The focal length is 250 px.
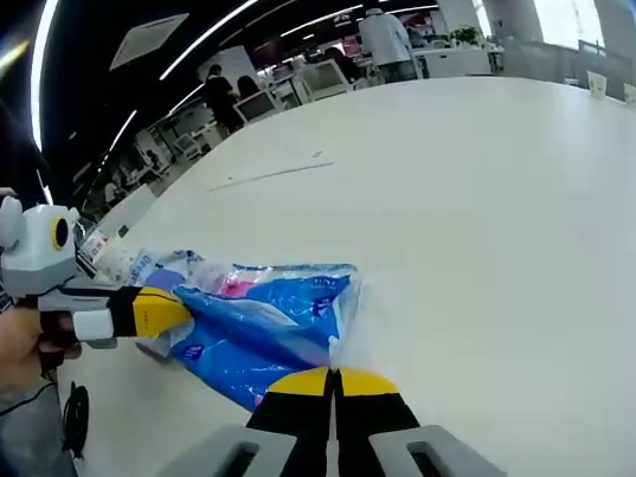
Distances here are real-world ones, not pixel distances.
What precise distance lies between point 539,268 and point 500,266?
2.9 centimetres

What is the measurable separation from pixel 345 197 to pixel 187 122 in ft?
20.222

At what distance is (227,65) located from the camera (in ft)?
14.500

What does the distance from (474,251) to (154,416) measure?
0.282m

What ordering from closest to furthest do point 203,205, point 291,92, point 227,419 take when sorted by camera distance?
point 227,419, point 203,205, point 291,92

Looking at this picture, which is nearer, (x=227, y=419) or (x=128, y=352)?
(x=227, y=419)

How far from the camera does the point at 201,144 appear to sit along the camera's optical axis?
419.1 centimetres

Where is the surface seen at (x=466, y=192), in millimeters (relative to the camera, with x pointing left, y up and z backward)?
(-128, 43, -189)

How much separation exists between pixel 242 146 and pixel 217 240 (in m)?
0.504

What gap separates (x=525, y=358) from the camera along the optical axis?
82mm

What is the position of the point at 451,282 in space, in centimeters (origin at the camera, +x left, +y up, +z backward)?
(-8.2, -2.6, -13.6)

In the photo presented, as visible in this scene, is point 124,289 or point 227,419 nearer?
point 227,419

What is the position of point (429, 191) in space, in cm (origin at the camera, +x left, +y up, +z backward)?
(-10.0, 4.5, -20.8)

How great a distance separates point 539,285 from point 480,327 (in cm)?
5.0

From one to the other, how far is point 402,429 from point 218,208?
0.385 metres

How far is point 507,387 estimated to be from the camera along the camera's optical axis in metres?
0.077

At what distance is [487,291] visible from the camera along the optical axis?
120 millimetres

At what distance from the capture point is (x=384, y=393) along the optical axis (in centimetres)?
7.9

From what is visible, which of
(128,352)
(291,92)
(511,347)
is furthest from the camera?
(291,92)

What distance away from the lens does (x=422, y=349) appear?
0.114 metres

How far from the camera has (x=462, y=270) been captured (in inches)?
5.45

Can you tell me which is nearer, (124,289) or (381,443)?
(381,443)

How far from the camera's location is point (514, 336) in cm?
9.4
